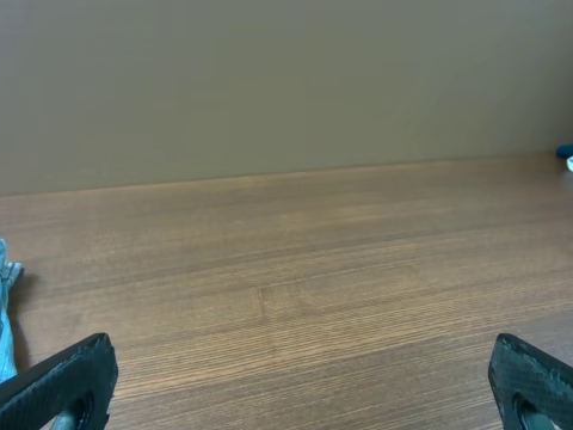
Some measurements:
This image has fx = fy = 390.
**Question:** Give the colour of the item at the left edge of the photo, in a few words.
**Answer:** Light blue

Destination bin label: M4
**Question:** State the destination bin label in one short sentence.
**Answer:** The destination bin label is M4.

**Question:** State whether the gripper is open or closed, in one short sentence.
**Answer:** The gripper is open.

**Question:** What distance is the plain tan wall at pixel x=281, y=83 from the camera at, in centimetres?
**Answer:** 56 cm

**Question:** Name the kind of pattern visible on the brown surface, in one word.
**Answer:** Woodgrain

